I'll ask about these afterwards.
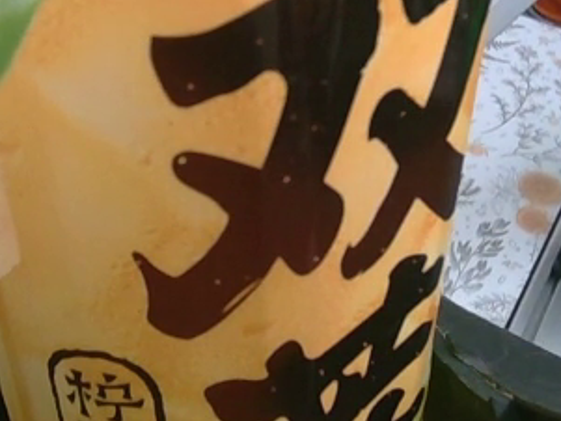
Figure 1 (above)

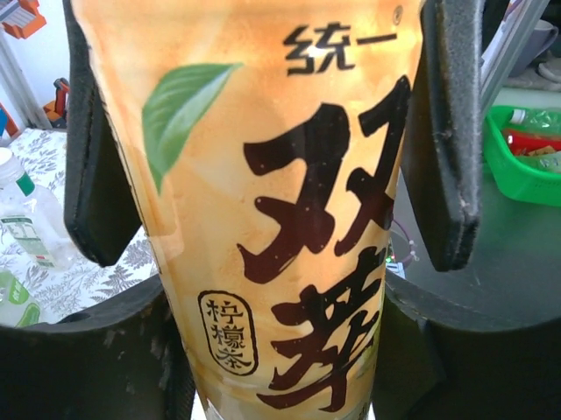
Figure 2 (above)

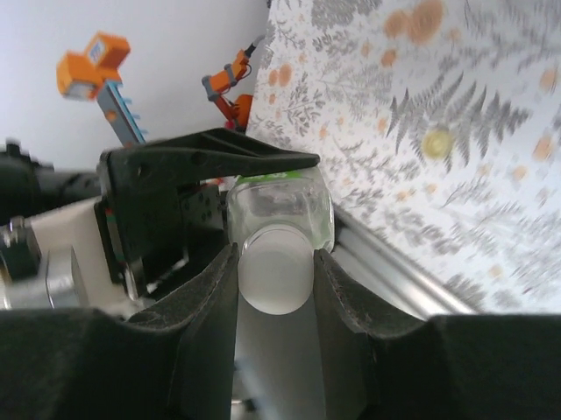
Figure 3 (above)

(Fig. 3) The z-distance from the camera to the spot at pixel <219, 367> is 9 cm.
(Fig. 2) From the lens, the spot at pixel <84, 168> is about 6 cm away.
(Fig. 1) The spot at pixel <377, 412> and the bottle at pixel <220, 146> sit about 4 cm from each other.
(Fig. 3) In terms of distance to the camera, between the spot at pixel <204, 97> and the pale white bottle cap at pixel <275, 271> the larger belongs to the spot at pixel <204, 97>.
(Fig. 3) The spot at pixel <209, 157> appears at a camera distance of 19 cm.
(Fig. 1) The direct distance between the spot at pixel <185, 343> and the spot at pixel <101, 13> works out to 3 cm.
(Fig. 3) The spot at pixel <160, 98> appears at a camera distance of 69 cm.
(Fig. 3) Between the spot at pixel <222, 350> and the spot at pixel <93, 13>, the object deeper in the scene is the spot at pixel <93, 13>.
